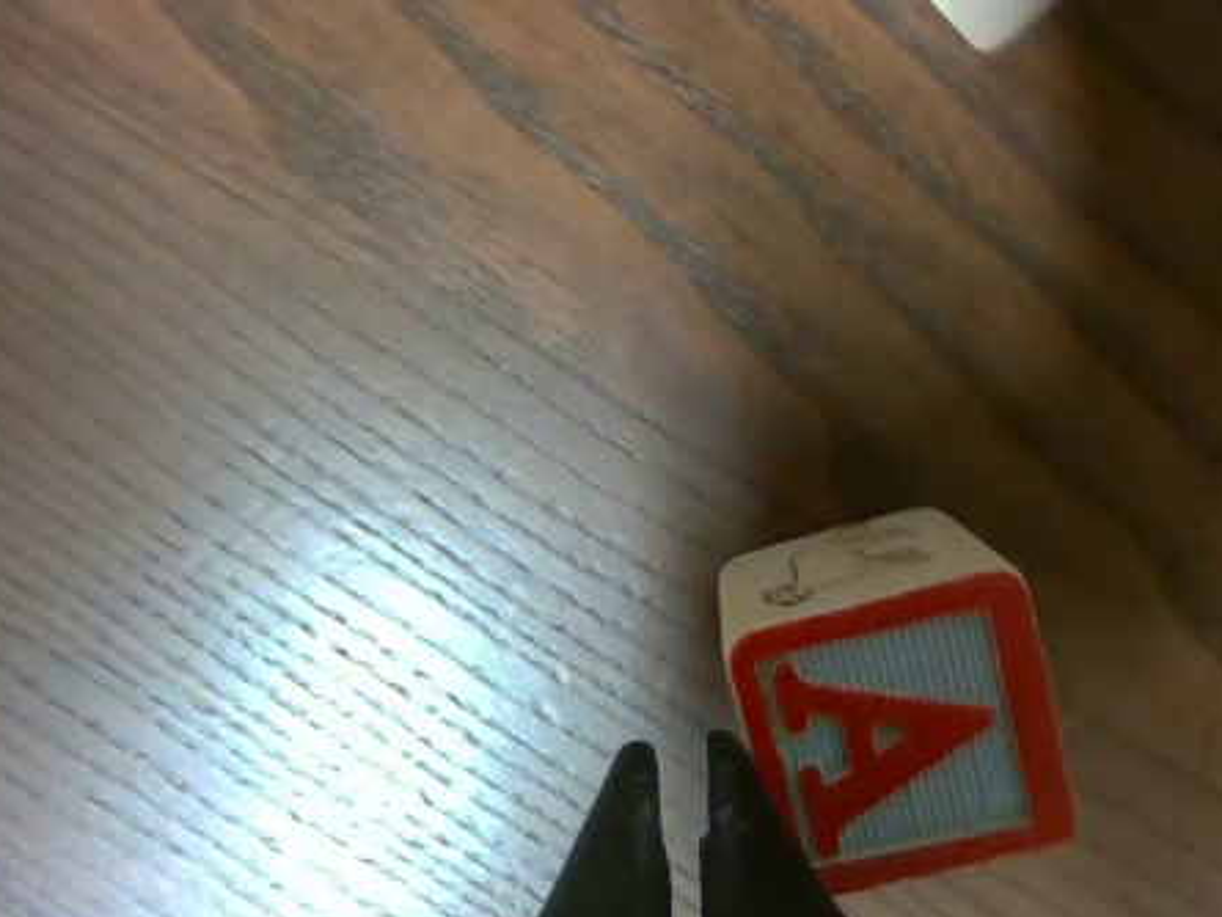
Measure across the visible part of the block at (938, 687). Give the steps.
Physical span ≈ 3.0 cm
Opposite edges: (747, 733), (1045, 662)
Apparent span = √((1045 - 747)² + (733 - 662)²) = 306 px
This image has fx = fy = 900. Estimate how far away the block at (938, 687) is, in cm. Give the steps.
Depth = focal length · physical span / apparent span = 900 · 3.0 / 306 = 8.8 cm
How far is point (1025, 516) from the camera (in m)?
0.111
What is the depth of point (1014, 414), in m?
0.109
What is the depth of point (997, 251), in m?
0.106
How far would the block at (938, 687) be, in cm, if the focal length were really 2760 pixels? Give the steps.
Depth = focal length · physical span / apparent span = 2760 · 3.0 / 306 = 27.1 cm
